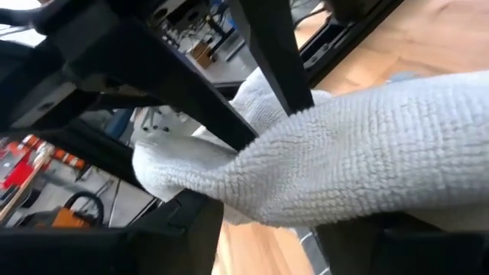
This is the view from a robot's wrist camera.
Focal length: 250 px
Work out how far left or right the white towel near <306, 176> is from the claw.
Maybe 0.8 centimetres right.
Going by the picture from the wrist, should the gripper shift up or shift down to point at the white towel near <306, 176>?
That's a move up.
